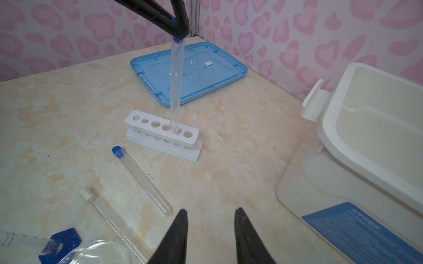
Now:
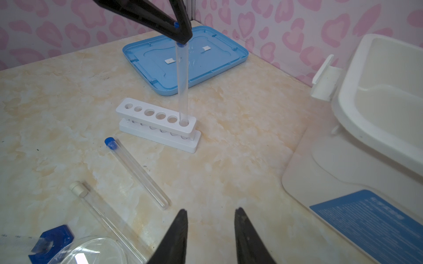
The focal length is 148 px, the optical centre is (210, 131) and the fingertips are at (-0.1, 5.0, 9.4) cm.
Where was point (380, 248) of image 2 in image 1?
[364, 256]
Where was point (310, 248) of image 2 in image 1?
[301, 256]
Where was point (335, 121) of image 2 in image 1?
[320, 141]
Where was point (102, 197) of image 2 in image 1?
[109, 202]
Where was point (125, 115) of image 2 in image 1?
[132, 126]
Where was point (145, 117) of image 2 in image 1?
[151, 128]
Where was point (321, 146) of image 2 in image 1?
[309, 162]
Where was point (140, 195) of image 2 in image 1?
[144, 202]
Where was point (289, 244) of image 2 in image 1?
[283, 251]
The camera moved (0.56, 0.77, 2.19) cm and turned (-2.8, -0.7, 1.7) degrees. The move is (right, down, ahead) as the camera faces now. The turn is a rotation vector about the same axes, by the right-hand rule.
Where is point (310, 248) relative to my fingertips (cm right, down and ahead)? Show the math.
Match in image 1: (301, 256)
Lens distortion: small
With the camera's turn undone = (301, 256) rotated by (2.8, 0.7, -1.7) degrees = (303, 242)
Shift in x = 303 - 310 = -7 px, too small to triangulate
Estimated depth: about 21.1 cm
Right of the camera: about 14.3 cm
Down from the camera: about 15.7 cm
Offset = (right, down, depth) - fingertips = (14.3, 15.7, 21.1) - (-0.1, 5.0, 9.4) = (14.4, 10.7, 11.7) cm
Would closing now pinch that exact spot? no
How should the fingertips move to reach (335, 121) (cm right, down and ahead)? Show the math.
Match in image 1: (320, 141)
Lens distortion: small
With the camera's turn undone = (320, 141) rotated by (2.8, 0.7, -1.7) degrees = (323, 130)
Shift in x = 323 - 335 = -12 px
Pixels from centre = 323 - 210 = 113 px
Depth = (focal length * move right - pixels from centre * move ahead) / shift = (148 * 0.56 - 113 * 2.19) / (-12) = (82.88 - 247.47) / (-12) = -164.59 / (-12) = 13.7 cm
Right of the camera = (x - centre x) * depth / focal length = (335 - 210) * 13.7 / 148 = 11.6 cm
Down from the camera = (y - centre y) * depth / focal length = (121 - 131) * 13.7 / 148 = -0.9 cm
Offset = (right, down, depth) - fingertips = (11.6, -0.9, 13.7) - (-0.1, 5.0, 9.4) = (11.7, -5.9, 4.3) cm
Would closing now pinch that exact spot? no
